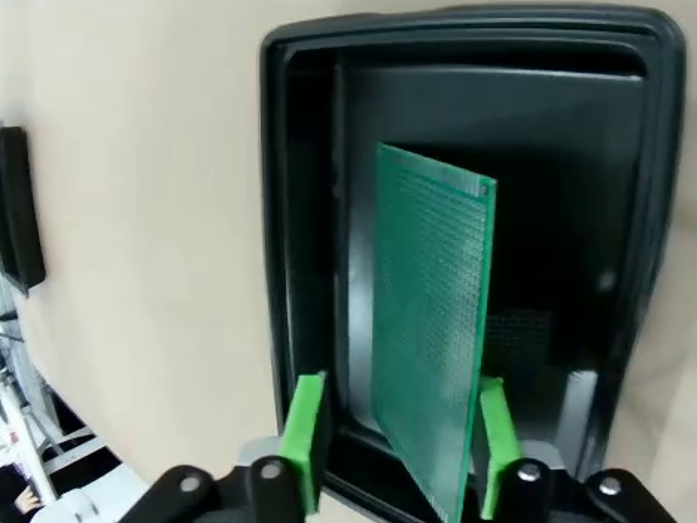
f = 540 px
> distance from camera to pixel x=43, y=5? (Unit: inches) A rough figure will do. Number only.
16
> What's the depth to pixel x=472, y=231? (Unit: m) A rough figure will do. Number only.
0.13
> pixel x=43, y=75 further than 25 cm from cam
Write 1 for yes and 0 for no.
1
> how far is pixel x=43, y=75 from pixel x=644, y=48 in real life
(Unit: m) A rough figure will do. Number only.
0.48
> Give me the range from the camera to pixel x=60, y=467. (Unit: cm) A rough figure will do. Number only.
178
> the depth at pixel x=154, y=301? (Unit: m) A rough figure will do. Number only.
0.35
